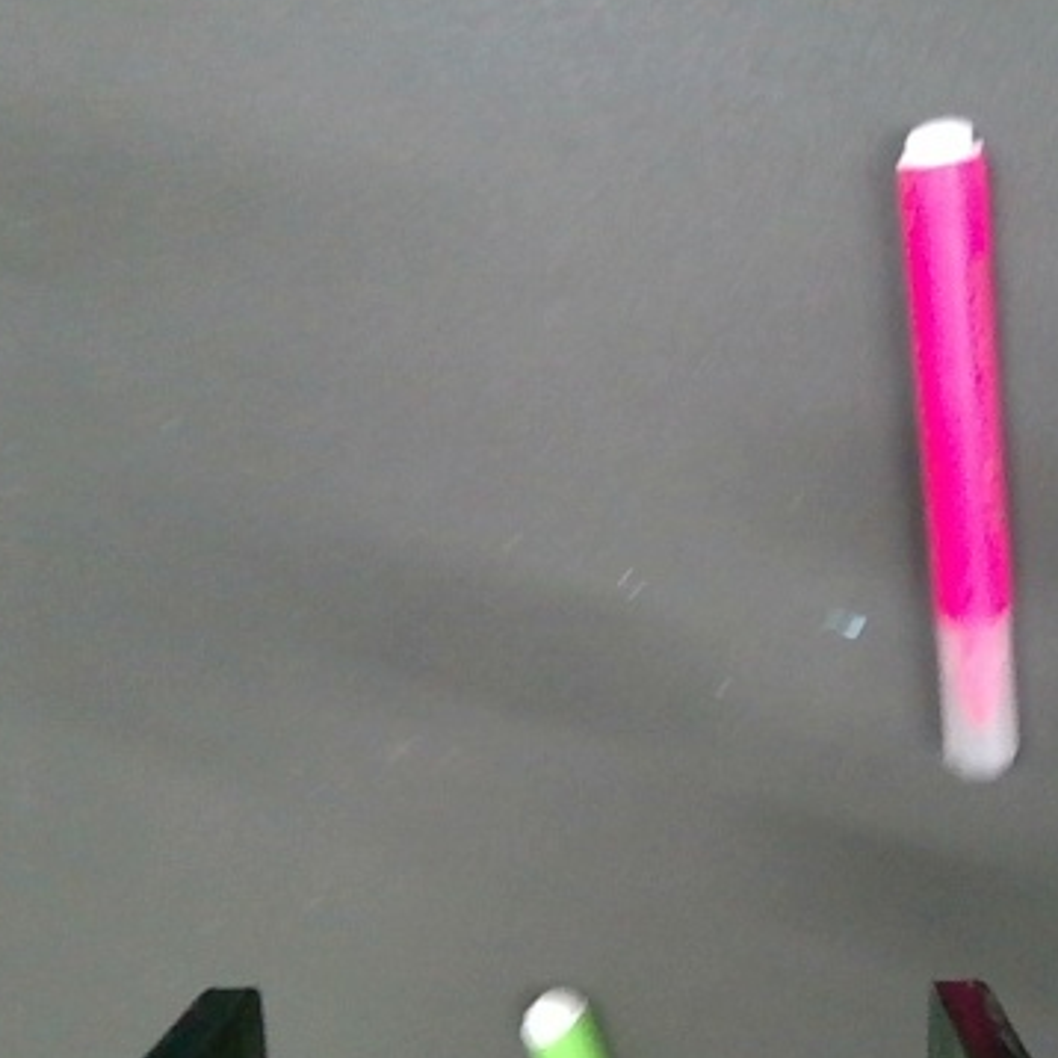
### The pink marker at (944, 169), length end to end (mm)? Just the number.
140

